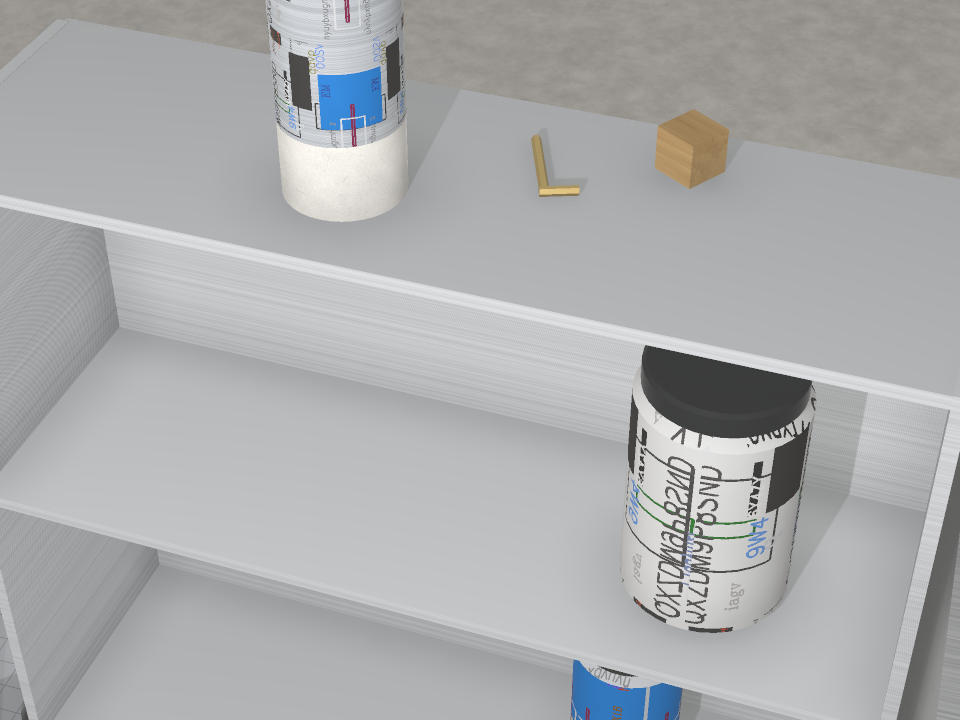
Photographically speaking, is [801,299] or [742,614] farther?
[742,614]

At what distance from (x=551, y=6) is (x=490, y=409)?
3.299m

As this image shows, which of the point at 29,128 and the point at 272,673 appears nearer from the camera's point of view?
the point at 29,128

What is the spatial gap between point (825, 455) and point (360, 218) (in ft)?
1.025

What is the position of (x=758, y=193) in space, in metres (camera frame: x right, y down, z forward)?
(0.132, -0.079, 0.821)

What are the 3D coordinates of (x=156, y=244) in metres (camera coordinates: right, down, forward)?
(-0.192, -0.068, 1.031)

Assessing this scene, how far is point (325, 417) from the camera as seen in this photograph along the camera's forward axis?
3.341 feet

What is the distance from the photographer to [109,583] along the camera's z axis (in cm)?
114.9

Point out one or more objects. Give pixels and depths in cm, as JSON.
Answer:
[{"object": "hex key", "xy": [542, 174], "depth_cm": 82.6}, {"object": "jar", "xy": [712, 489], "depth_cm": 81.9}]

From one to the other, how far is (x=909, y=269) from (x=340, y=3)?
27.6 centimetres

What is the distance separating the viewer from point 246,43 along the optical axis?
4.056 meters

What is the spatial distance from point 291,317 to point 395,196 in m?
0.237

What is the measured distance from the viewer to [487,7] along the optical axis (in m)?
4.191

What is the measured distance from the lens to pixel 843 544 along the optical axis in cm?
93.8

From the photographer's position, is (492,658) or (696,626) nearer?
(696,626)

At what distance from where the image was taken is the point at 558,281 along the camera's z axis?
0.767 meters

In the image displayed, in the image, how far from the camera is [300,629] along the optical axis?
117.2 cm

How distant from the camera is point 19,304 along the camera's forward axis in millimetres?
964
